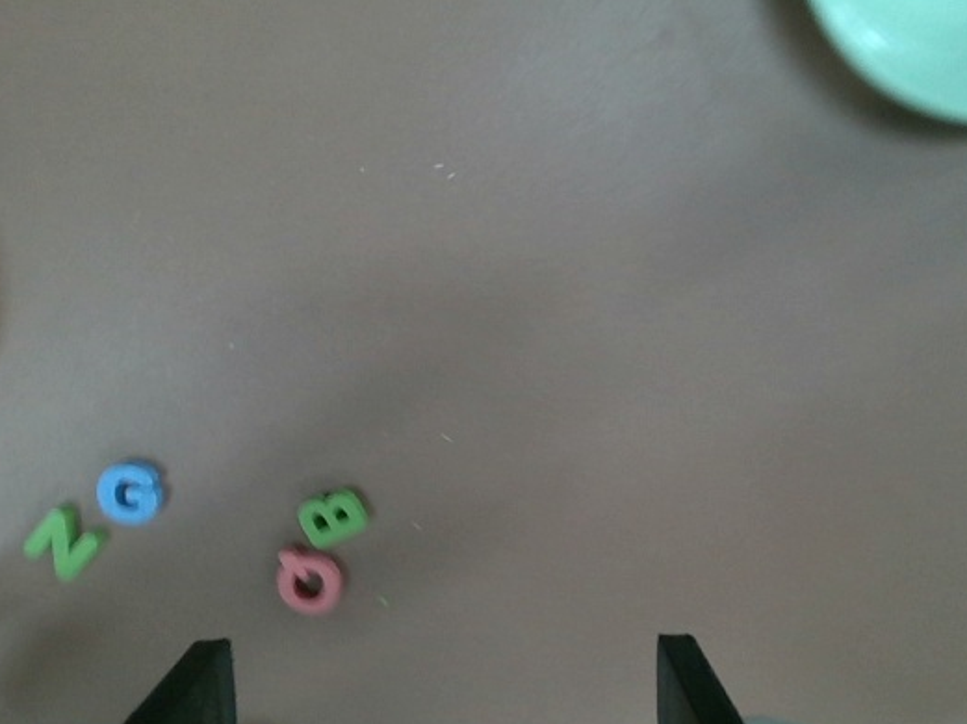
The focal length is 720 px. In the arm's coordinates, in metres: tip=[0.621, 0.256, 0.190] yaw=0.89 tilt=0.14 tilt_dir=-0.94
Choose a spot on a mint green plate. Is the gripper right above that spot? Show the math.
Mint green plate: pixel (964, 26)
Spot straight below the gripper: (480, 406)
Error right in the picture: about 0.212 m
Error up in the picture: about 0.170 m
Picture right, in the arm's axes = (cos(yaw), sin(yaw)) = (cos(0.89), sin(0.89)) = (0.629, 0.777)
Picture up, in the arm's axes = (-sin(yaw), cos(yaw)) = (-0.777, 0.629)
Move = error right * picture right + error up * picture up = 0.212 * (0.629, 0.777) + 0.170 * (-0.777, 0.629) = (0.001, 0.272) m
Goal = tip + move = (0.621, 0.256) + (0.001, 0.272) = (0.622, 0.528) m
Distance to move = sqrt(0.001^2 + 0.272^2) = 0.272 m
Lined up (within 0.02 m)? 0.272 >= 0.02, so no
